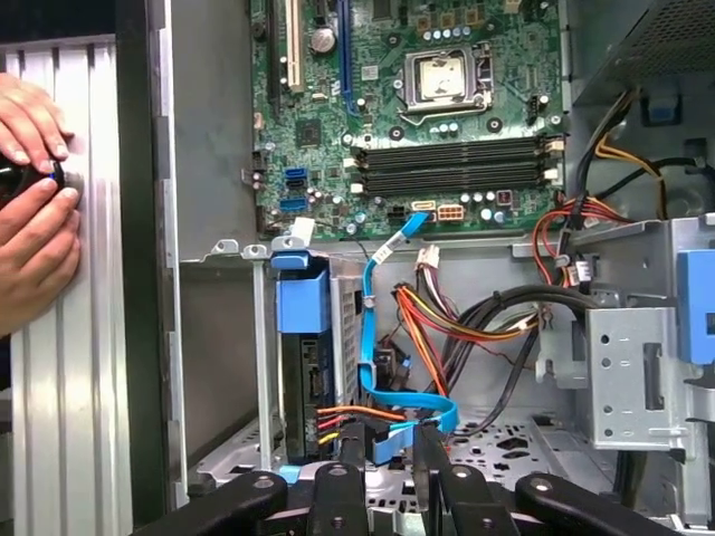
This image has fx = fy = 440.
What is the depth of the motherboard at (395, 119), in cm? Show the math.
True size ≈ 25.0 cm
Edges: (255, 119), (563, 119)
Size in pixels = 563 - 255 = 308 px
Depth = focal length · true size / size in pixels = 440 · 25.0 / 308 = 35.7 cm
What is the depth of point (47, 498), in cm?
44.0
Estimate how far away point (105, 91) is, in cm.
43.4
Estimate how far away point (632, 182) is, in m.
0.338
